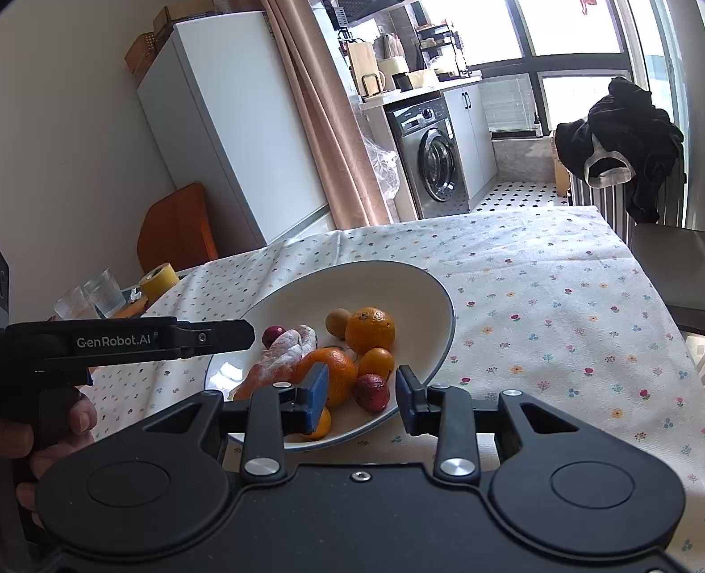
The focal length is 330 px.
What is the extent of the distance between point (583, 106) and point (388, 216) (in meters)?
1.975

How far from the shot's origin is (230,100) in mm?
928

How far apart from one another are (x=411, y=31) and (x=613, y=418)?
301.1cm

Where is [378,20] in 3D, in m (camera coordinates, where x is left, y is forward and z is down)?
(-0.201, 2.141, -2.243)

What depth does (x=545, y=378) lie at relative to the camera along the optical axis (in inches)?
7.52

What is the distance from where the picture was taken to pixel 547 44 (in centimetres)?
165.2

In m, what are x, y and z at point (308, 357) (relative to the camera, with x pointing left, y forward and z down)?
(0.031, 0.227, 0.049)

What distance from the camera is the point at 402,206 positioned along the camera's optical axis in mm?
1633

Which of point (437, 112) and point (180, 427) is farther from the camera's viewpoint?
point (437, 112)

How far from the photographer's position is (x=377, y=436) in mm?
204

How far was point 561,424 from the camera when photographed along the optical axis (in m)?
0.065

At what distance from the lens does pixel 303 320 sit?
32.6cm

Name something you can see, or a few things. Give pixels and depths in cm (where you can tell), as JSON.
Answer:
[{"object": "yellow tape roll", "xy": [159, 279], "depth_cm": 57.5}, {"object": "brown round fruit", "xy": [338, 322], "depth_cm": 28.6}, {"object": "small red fruit", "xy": [371, 392], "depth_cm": 20.7}, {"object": "white bowl", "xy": [396, 269], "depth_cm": 30.3}, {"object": "dark red plum", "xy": [273, 336]}]

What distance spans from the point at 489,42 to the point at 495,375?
9.350ft

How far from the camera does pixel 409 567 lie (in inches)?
1.30

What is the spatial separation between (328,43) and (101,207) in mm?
1159

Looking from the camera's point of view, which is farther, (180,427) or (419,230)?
(419,230)
